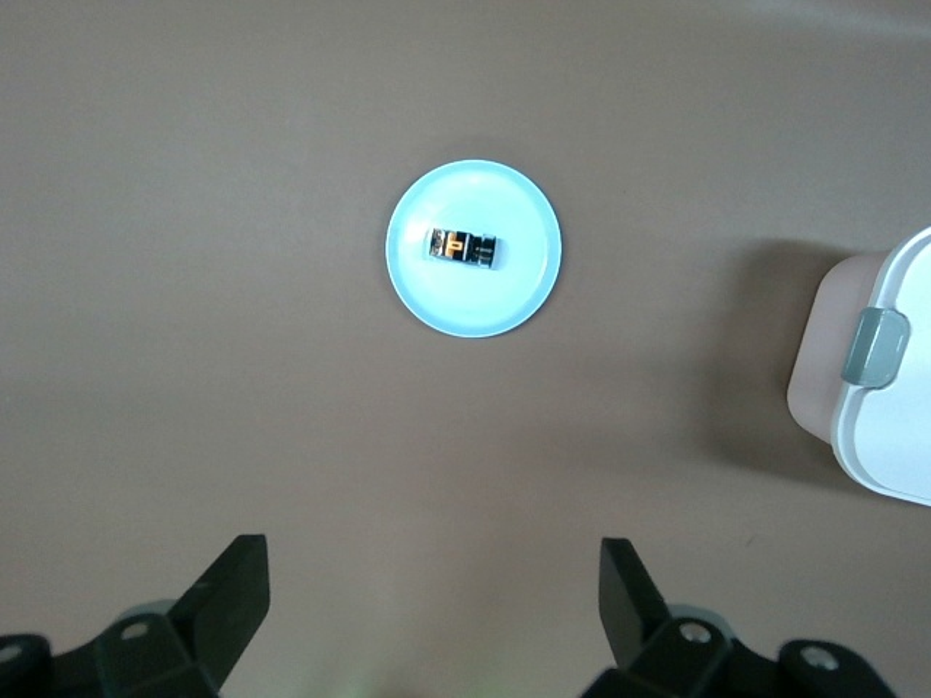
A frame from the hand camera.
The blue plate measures 18.5 cm across.
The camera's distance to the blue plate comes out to 59.5 cm.
